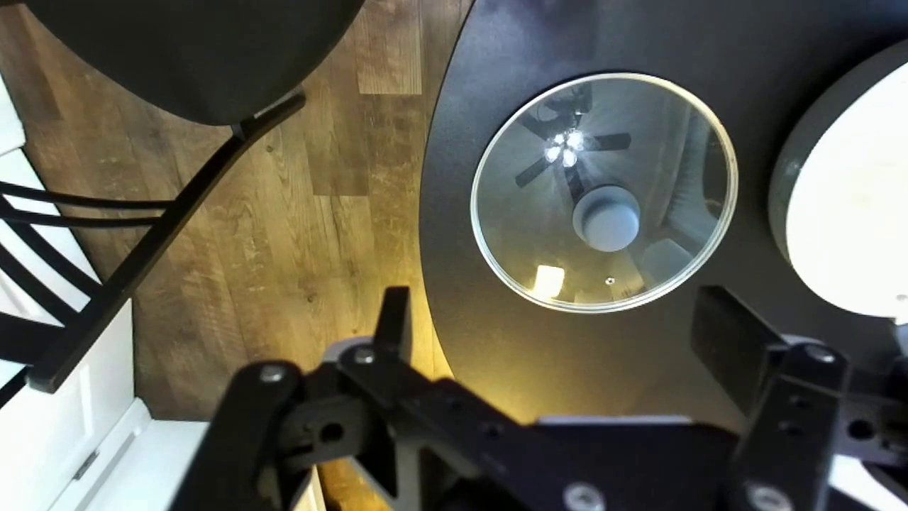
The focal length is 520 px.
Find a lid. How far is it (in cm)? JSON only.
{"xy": [540, 234], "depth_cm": 56.7}
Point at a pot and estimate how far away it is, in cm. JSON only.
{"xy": [850, 206], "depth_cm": 47.1}
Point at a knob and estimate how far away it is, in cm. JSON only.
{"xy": [607, 218], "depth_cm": 50.3}
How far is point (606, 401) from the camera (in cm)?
68.1
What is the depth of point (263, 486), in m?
0.081
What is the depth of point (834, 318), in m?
0.594
